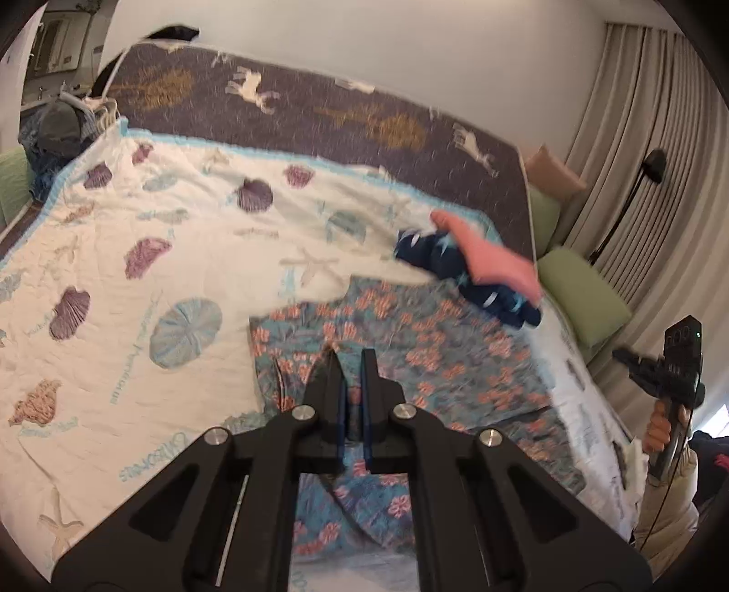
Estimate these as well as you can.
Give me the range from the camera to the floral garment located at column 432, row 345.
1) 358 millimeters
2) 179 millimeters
1
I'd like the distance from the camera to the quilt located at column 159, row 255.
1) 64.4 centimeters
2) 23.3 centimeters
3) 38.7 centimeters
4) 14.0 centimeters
3
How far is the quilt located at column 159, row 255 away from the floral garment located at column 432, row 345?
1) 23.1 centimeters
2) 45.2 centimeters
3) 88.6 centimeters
2
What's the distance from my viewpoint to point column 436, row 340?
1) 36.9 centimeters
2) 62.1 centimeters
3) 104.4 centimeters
1
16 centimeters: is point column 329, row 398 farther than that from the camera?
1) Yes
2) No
2
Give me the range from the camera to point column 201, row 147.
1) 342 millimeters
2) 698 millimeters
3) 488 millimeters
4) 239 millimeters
2
